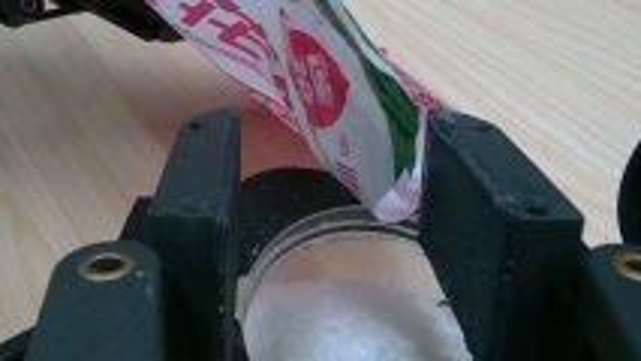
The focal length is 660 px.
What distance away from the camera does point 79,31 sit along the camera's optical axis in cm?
31.4

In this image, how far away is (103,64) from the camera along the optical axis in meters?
0.299

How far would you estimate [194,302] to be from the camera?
7.7 centimetres

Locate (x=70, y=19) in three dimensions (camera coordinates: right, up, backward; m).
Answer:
(-0.127, 0.082, -0.320)

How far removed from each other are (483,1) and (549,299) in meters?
0.324

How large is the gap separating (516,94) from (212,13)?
0.198m

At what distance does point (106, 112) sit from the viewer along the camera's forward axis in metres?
0.278

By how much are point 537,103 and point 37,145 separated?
0.743 ft

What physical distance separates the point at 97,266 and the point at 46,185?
197mm

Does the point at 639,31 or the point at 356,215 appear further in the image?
the point at 639,31

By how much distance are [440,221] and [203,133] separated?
37mm

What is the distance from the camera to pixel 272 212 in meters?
0.149

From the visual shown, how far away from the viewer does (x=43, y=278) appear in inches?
8.72

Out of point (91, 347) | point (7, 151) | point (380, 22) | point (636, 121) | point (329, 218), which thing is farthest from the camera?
point (380, 22)

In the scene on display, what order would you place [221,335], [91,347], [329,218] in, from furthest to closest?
[329,218] → [221,335] → [91,347]

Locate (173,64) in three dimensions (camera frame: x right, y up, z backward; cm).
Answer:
(-7.0, 5.5, -30.5)

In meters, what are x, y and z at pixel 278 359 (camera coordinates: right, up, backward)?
(-0.010, -0.039, -0.149)

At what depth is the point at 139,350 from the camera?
2.30 inches

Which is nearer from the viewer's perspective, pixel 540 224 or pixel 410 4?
pixel 540 224

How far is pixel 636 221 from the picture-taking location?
14.2 cm

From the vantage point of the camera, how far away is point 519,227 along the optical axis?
0.075m

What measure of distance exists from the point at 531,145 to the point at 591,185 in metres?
0.029

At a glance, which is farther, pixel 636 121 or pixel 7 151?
pixel 636 121
